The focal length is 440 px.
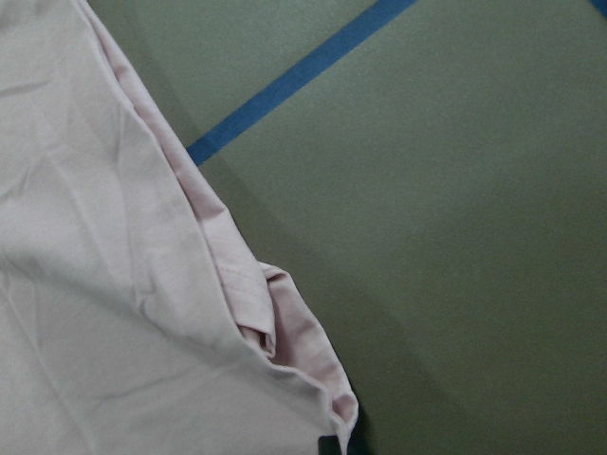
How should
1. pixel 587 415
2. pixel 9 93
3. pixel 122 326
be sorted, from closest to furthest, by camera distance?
pixel 587 415 → pixel 122 326 → pixel 9 93

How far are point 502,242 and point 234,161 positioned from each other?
0.362ft

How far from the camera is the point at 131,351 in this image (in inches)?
7.40

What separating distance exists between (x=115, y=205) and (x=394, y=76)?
0.423 ft

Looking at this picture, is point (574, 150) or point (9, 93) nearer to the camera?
point (574, 150)

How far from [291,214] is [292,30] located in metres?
0.078

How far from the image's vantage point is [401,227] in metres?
0.168

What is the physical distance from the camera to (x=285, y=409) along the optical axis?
0.167 m

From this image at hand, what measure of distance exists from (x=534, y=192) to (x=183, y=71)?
0.504 feet

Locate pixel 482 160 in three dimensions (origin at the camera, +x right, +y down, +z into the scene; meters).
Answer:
(0.066, -0.024, 0.163)

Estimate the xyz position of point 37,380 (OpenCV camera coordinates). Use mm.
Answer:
(-122, 70, 199)

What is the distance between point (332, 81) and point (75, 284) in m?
0.142

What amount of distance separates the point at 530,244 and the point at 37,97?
229 millimetres

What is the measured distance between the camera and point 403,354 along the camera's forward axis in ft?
0.538

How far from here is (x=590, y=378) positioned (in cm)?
14.9

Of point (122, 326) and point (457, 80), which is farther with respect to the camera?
point (122, 326)

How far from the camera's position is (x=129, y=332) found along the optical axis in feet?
0.618

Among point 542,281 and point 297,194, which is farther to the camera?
point 297,194

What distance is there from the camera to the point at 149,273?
0.589 ft

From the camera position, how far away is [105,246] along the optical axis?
188mm

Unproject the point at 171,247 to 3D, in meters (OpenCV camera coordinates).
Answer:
(-0.054, 0.009, 0.178)

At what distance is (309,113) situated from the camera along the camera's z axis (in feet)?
0.593

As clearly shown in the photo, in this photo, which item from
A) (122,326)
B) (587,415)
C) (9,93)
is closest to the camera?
(587,415)
